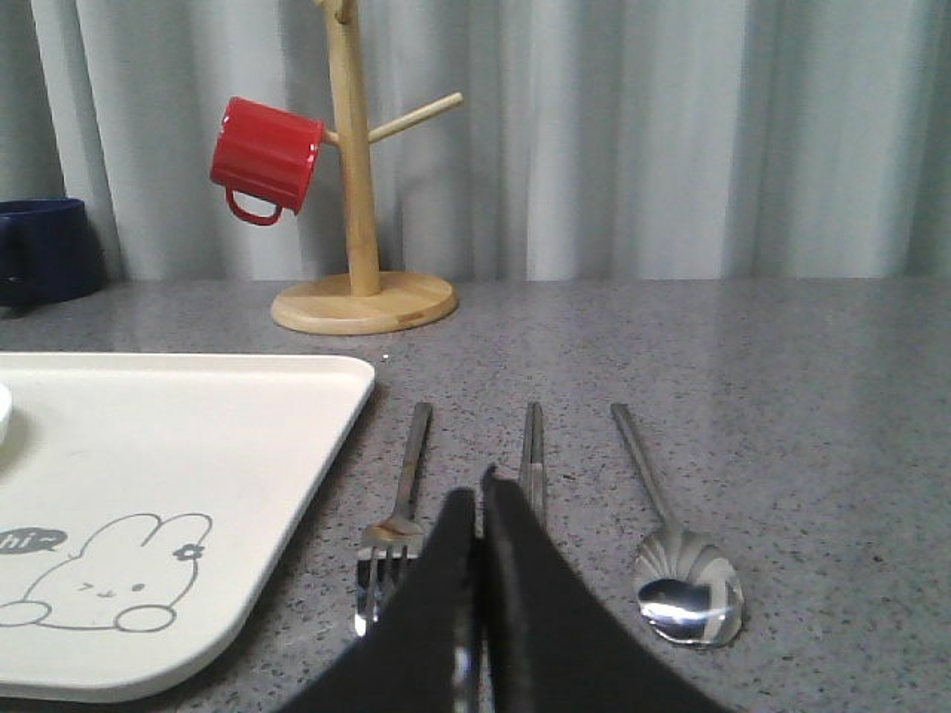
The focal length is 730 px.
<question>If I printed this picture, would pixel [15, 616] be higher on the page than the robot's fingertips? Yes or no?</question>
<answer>No.</answer>
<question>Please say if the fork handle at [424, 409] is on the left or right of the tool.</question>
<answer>left</answer>
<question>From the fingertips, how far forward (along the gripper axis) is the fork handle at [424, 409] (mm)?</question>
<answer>273 mm along the approach axis.</answer>
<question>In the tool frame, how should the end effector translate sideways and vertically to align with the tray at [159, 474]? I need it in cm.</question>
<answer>In the tool frame, pointing the fingers straight at the tray at [159, 474] calls for a shift of 15.2 cm left and 11.2 cm down.</answer>
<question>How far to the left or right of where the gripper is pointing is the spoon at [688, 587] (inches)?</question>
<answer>Something like 2.8 in right.</answer>
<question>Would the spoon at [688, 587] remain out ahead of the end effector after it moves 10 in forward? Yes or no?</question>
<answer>No</answer>
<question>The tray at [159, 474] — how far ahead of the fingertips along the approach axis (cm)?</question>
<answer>20.6 cm.</answer>
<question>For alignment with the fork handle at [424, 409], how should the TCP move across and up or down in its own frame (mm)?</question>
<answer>Move the gripper 31 mm left and 110 mm down.</answer>
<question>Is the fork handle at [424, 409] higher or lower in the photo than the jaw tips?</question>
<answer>The fork handle at [424, 409] is higher in the photo.</answer>
